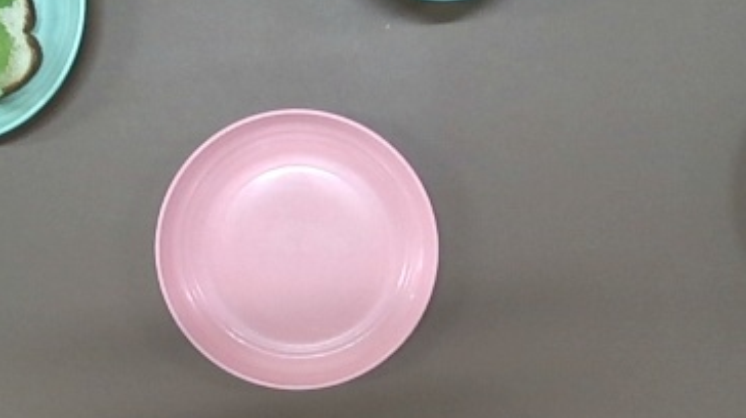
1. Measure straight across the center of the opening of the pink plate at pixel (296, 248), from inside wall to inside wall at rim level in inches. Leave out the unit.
7.2
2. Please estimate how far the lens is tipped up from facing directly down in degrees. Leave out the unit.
5
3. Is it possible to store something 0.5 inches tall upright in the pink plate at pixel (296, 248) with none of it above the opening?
yep
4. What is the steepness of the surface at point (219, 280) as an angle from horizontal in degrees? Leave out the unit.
15
